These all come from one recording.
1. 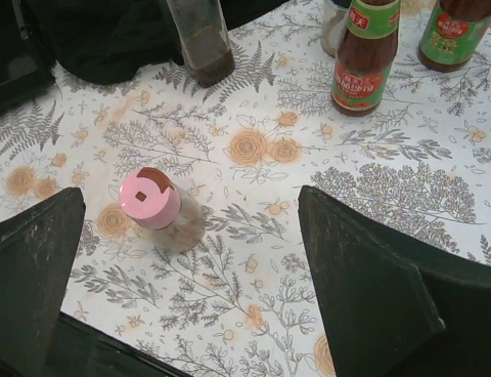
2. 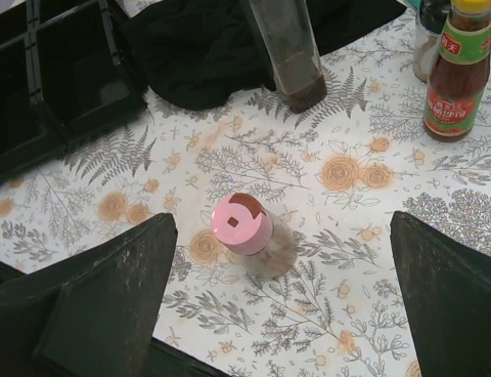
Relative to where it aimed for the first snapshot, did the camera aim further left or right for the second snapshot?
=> Left.
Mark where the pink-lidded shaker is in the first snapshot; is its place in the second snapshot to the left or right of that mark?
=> Right.
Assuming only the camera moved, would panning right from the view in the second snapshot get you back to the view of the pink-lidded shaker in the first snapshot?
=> Yes.
